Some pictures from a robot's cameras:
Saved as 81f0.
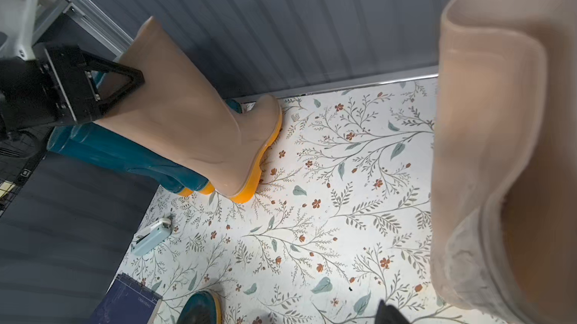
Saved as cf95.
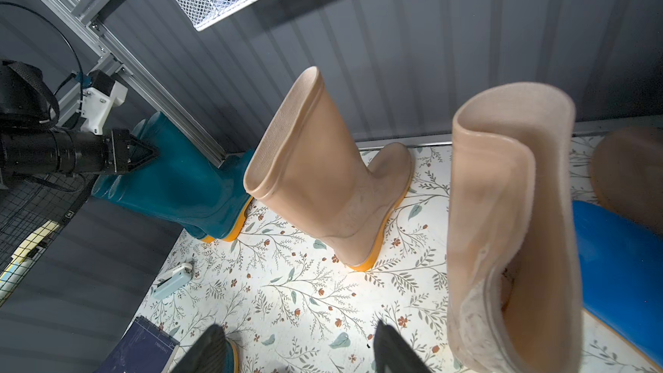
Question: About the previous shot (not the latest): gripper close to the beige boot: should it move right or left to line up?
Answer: right

